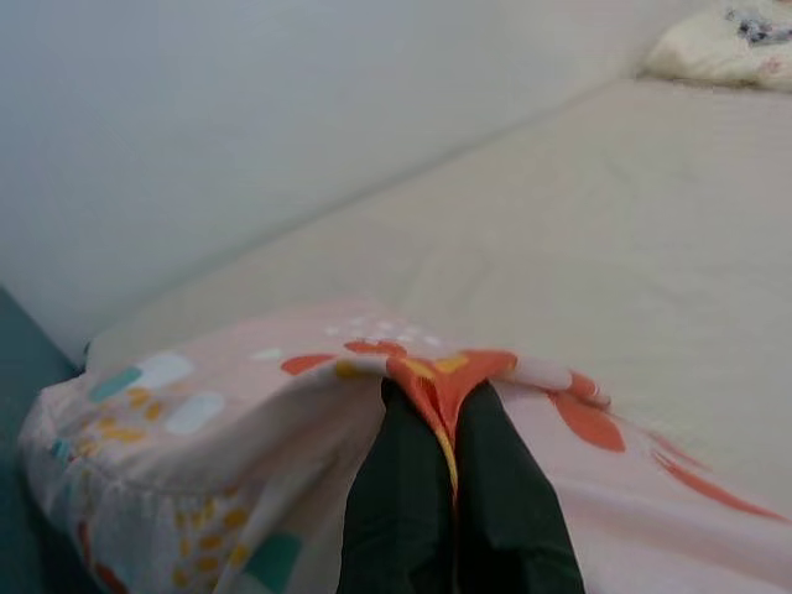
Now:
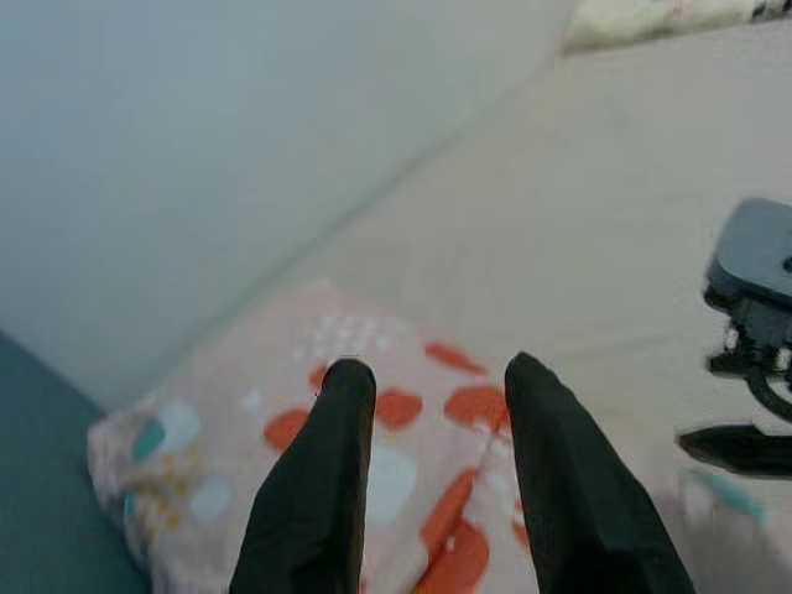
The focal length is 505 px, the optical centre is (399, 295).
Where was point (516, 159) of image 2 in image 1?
[566, 180]
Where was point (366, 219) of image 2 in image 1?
[387, 200]
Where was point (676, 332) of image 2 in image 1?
[714, 440]
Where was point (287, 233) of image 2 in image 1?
[298, 192]
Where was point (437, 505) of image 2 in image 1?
out of view
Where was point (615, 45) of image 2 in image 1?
[695, 84]
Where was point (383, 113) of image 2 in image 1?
[435, 88]
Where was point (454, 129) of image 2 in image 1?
[504, 126]
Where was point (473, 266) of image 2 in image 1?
[496, 291]
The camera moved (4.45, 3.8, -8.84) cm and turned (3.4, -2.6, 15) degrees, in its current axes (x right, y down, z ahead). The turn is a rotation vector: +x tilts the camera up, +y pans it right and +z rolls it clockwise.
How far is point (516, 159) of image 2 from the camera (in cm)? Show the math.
Match in image 1: (566, 180)
Lens distortion: small
With the camera's turn undone = (566, 180) rotated by (-3.4, 2.6, -15) degrees = (557, 167)
Disparity in x = 557 - 516 = 41 px
Pixels from centre = 557 - 399 = 158 px
Depth = (focal length * move right - pixels from centre * move ahead) / disparity = (505 * 4.45 - 158 * (-8.84)) / 41 = (2247.25 - (-1396.72)) / 41 = 3643.97 / 41 = 88.9 cm
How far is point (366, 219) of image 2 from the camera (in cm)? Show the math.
Match in image 1: (387, 200)
Lens distortion: small
With the camera's turn undone = (387, 200) rotated by (-3.4, 2.6, -15) degrees = (390, 234)
Disparity in x = 390 - 366 = 24 px
Pixels from centre = 390 - 399 = -9 px
Depth = (focal length * move right - pixels from centre * move ahead) / disparity = (505 * 4.45 - (-9) * (-8.84)) / 24 = (2247.25 - 79.56) / 24 = 2167.69 / 24 = 90.3 cm
